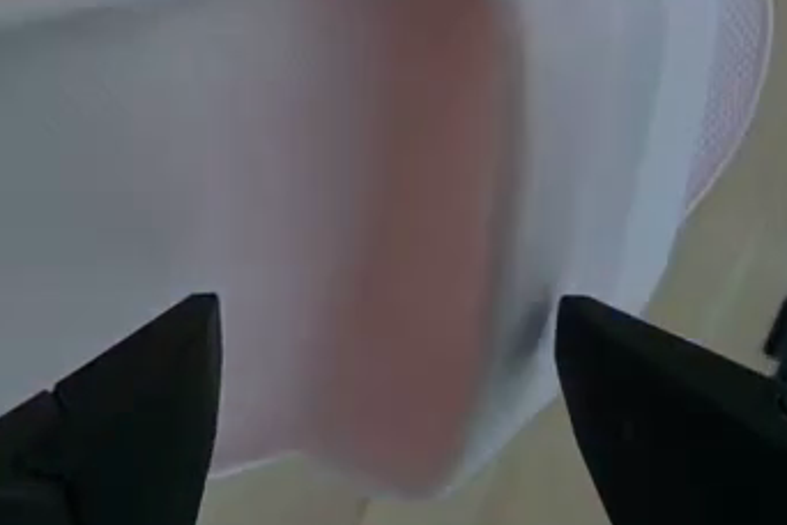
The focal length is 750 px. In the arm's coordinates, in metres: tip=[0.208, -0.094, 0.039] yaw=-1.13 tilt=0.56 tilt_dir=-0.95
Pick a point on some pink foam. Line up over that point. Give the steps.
Pink foam: at (272, 180)
Where the gripper would land: (264, 261)
Error right in the image ≈ 0.002 m
Error up in the image ≈ 0.016 m
Image right, in the arm's axes = (cos(yaw), sin(yaw)) = (cos(-1.13), sin(-1.13)) = (0.427, -0.904)
Image up, in the arm's axes = (-sin(yaw), cos(yaw)) = (0.904, 0.427)
Move = error right · image right + error up · image up = 0.002 · (0.427, -0.904) + 0.016 · (0.904, 0.427) = (0.015, 0.005) m
New position = tip + move = (0.208, -0.094) + (0.015, 0.005) = (0.223, -0.089) m
Distance to move = √(0.015² + 0.005²) = 0.016 m
Lined up before the move (within 0.02 m)? 0.016 < 0.02, so yes
